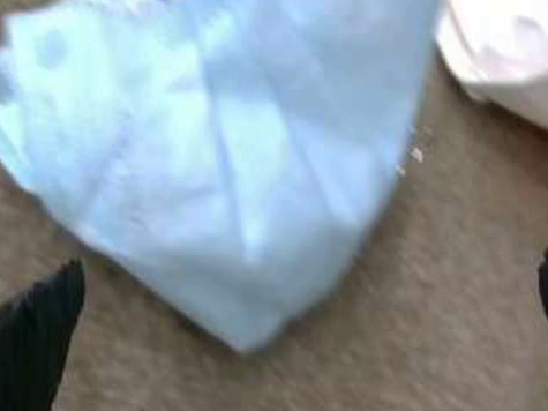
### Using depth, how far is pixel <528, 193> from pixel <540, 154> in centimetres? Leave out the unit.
1.4

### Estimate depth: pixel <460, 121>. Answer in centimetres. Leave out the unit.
20.6

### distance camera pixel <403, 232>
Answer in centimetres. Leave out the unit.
19.2

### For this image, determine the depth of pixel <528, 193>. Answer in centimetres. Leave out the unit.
20.9

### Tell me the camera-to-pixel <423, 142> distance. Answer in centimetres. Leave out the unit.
20.1

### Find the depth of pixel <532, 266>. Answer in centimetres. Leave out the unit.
20.4

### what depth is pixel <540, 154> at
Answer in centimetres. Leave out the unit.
21.4

